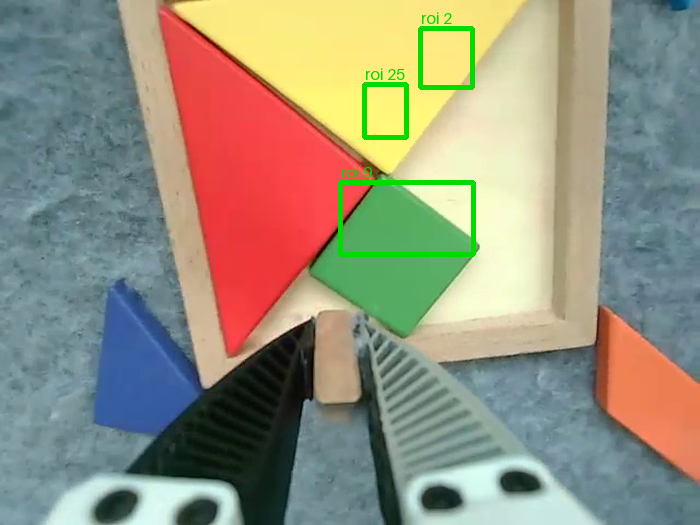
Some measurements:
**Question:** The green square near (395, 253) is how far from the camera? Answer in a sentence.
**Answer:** The distance from the camera to the green square near (395, 253) is 14.1 cm.

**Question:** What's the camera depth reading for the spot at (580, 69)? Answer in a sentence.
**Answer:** Looking through the camera, the spot at (580, 69) is about 13.0 cm away.

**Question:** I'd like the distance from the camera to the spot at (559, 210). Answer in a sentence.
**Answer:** In this image, the depth of the spot at (559, 210) is roughly 14.4 cm.

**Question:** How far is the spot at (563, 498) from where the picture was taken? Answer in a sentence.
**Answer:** The photo places the spot at (563, 498) at a depth of 7.1 cm.

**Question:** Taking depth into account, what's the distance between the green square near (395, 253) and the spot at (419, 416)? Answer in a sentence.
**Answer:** A string stretched from the green square near (395, 253) to the spot at (419, 416) would measure 5.7 cm.

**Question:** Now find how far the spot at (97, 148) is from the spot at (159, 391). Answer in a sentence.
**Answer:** The real-world distance between the spot at (159, 391) and the spot at (97, 148) is approximately 7.4 cm.

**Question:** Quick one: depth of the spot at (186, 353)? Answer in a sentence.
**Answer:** The distance from the camera to the spot at (186, 353) is 15.8 cm.

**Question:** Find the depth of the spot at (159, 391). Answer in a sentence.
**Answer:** The distance from the camera to the spot at (159, 391) is 15.1 cm.

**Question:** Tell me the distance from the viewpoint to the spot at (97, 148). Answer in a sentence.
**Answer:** The distance from the camera to the spot at (97, 148) comes out to 14.1 cm.

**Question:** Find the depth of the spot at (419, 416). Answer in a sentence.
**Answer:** In this image, the depth of the spot at (419, 416) is roughly 9.3 cm.

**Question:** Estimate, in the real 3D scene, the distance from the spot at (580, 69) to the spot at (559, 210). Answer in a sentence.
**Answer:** The real-world distance between the spot at (580, 69) and the spot at (559, 210) is approximately 3.8 cm.

